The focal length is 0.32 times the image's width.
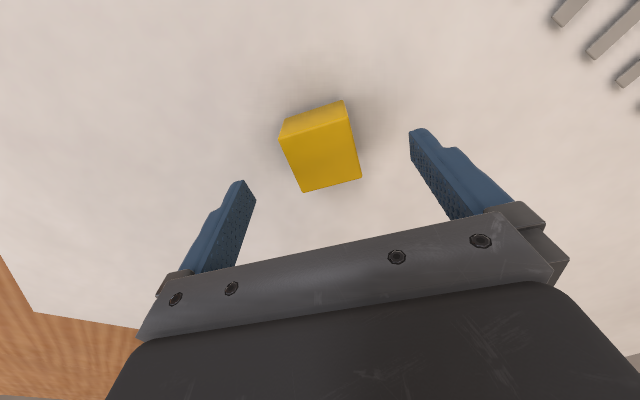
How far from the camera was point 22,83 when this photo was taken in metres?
0.17

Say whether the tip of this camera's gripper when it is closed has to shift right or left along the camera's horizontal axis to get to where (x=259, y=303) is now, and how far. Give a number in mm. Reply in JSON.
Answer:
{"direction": "left", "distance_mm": 20}

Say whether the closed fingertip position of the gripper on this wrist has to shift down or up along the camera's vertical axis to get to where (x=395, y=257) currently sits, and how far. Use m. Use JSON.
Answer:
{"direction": "down", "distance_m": 0.036}

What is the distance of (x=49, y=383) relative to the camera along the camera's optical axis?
2.246ft

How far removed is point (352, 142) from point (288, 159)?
0.154 ft

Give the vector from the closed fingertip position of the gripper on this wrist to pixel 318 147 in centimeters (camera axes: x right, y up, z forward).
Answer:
(-0.4, 1.6, 0.5)

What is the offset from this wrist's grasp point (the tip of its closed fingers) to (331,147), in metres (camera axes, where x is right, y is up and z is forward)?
(0.005, 0.016, 0.005)

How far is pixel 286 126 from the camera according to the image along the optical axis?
16.7cm

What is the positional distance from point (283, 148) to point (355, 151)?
0.166 feet

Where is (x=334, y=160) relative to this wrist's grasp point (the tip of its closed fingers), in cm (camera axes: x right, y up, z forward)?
(0.7, 0.8, 1.1)

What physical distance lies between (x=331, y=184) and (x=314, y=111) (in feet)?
0.19

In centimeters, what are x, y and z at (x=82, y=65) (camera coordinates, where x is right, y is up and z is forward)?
(-16.8, 9.5, 16.0)

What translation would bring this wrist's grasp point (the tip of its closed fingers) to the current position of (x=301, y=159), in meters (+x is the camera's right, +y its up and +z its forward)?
(-0.016, 0.009, 0.010)

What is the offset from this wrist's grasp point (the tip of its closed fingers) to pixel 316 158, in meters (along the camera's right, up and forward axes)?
(-0.006, 0.009, 0.010)

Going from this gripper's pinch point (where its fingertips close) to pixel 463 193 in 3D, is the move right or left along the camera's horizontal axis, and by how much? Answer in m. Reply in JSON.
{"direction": "right", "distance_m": 0.052}

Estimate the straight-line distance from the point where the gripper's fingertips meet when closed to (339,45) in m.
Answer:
0.09

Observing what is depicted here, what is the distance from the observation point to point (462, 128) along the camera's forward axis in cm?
19.1

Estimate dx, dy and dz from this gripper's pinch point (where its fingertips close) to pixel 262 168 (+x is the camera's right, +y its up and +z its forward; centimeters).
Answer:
(-5.7, 0.9, 6.1)

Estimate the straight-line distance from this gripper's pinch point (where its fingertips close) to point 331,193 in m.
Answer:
0.08

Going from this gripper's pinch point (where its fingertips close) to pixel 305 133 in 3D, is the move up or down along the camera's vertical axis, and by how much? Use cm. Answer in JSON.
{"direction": "up", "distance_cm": 2.4}
